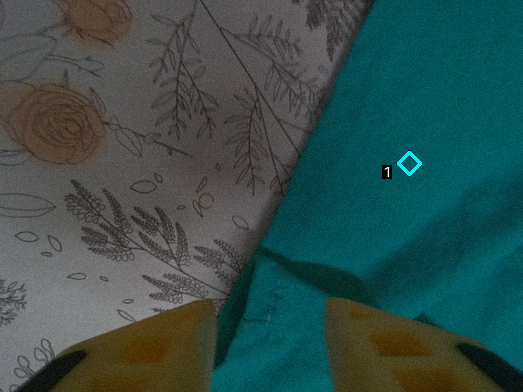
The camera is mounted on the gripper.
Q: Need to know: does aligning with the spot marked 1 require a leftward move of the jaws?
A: Nope
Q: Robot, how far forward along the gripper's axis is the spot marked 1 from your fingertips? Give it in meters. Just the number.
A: 0.070
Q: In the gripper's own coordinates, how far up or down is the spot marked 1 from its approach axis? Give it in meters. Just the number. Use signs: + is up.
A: +0.021
